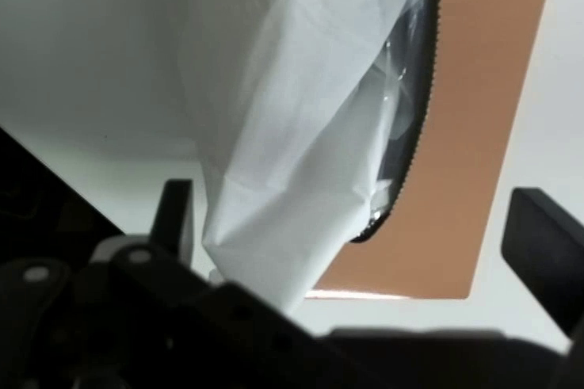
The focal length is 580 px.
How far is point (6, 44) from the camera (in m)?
0.346
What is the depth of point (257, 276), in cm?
17.5
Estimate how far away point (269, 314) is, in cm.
9.1
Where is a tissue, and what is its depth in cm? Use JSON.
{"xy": [295, 80], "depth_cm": 18.3}
